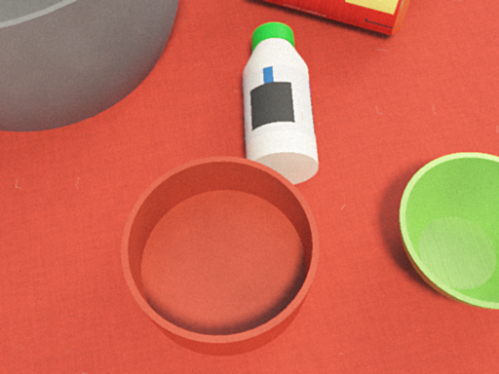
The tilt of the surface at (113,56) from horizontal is 81°.
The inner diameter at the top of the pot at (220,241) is 10.0 cm.
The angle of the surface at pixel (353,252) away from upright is 90°.
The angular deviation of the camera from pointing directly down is 27°.
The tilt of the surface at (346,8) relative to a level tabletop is 89°.
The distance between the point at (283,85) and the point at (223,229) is 9.8 cm.
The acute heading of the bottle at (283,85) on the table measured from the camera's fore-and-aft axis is 2°.
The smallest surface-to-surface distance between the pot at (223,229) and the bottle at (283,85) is 0.4 cm.
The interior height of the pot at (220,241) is 3.7 cm.
